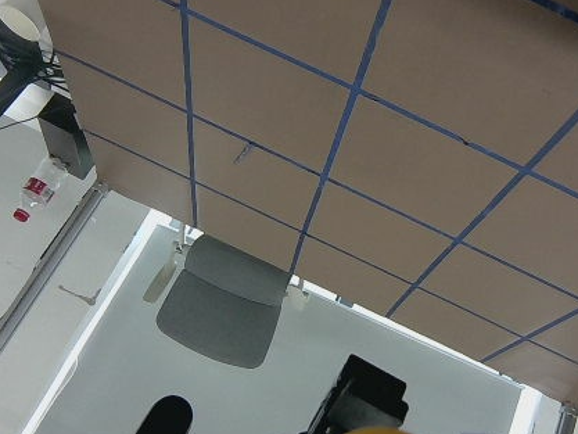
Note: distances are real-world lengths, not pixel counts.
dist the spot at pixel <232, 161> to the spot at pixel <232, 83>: 224 mm
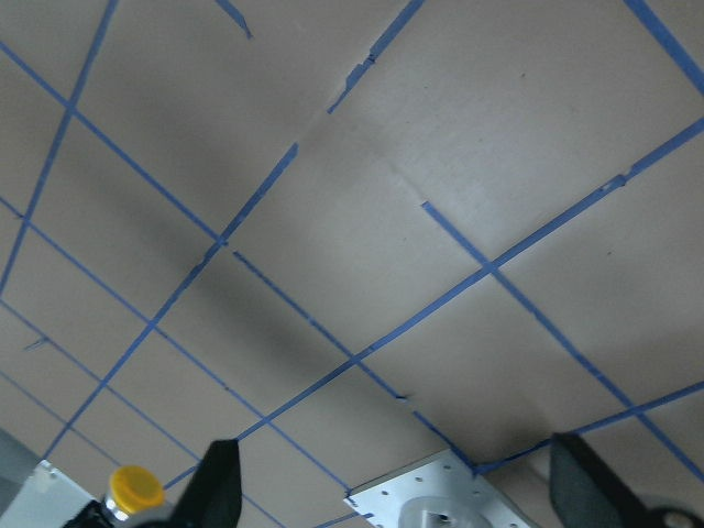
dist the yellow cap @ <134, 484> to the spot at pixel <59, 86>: 467 mm
